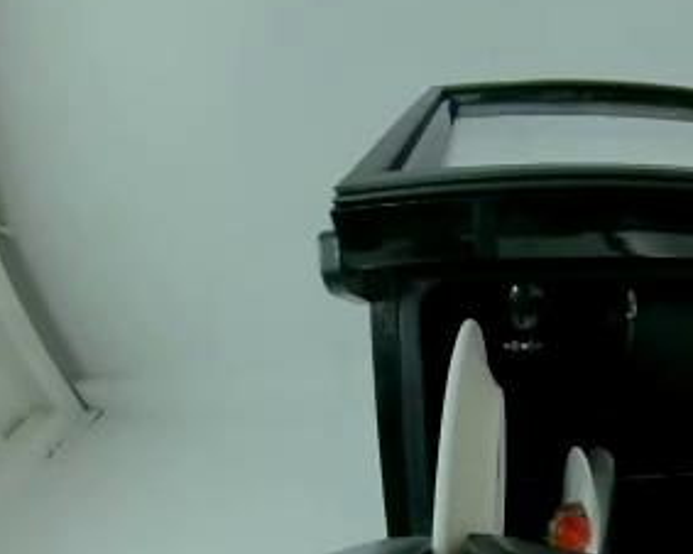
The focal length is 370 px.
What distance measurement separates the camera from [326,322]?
1.012 meters

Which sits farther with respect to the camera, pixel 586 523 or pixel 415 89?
pixel 415 89

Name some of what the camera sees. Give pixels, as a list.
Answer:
- plate [461,442]

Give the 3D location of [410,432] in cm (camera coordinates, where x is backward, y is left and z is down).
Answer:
(-23.2, -3.9, 10.4)

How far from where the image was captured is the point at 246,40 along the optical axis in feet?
2.608

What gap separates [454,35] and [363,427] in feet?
3.403

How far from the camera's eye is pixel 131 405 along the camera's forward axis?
58.37 inches

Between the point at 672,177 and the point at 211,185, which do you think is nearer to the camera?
the point at 672,177

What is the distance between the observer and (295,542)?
0.787 meters

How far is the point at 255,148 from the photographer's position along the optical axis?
888mm

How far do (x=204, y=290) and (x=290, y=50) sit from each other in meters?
0.669

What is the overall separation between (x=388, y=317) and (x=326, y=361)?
2.807 feet

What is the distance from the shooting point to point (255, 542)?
815mm

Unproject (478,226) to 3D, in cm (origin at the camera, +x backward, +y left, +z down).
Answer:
(-17.5, -6.3, -2.6)

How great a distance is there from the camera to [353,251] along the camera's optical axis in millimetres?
203

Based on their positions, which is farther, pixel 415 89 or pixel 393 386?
pixel 415 89

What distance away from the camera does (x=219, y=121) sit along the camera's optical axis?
0.892 m

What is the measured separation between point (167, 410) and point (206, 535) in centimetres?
63.6
